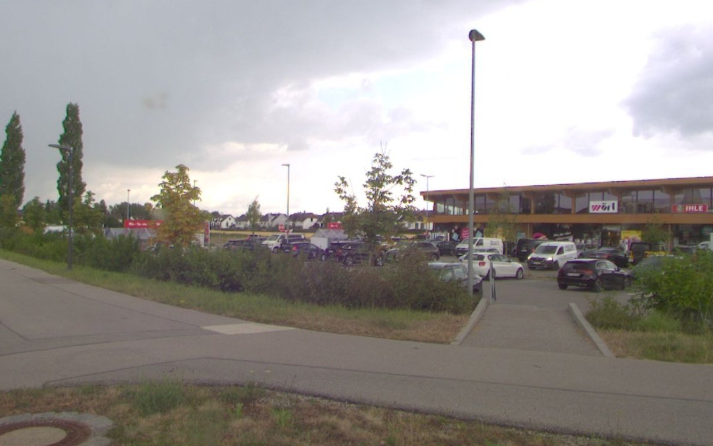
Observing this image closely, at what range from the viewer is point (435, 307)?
11.3m

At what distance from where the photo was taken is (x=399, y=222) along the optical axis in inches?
643

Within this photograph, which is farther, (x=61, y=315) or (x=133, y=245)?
(x=133, y=245)

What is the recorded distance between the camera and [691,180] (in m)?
66.1

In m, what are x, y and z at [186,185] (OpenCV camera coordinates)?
(-7.62, -1.63, 25.97)

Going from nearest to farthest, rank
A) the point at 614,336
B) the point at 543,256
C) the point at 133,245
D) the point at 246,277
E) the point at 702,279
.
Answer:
the point at 614,336 < the point at 702,279 < the point at 246,277 < the point at 133,245 < the point at 543,256

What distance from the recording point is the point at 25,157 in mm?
72053

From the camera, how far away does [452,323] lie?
9636mm

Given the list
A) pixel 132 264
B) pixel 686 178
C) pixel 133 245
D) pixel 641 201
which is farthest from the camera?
pixel 641 201

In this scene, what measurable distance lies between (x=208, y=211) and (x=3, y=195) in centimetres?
5791

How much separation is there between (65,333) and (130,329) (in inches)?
33.9

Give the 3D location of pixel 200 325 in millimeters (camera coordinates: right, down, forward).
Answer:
(-2326, 1473, 8663)

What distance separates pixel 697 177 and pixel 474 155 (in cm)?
5705

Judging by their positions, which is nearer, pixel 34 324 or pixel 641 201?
pixel 34 324

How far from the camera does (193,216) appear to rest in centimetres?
2595

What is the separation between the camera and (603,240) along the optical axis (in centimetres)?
7563

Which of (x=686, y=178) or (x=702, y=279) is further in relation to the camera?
(x=686, y=178)

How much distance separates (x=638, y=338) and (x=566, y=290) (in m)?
20.7

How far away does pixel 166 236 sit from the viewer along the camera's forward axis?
25.4 meters

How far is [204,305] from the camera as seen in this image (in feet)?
36.0

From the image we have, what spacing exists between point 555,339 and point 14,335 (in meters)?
7.41

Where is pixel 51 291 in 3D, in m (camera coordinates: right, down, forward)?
(-6.89, 1.49, 12.88)

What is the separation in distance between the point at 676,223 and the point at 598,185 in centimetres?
1339
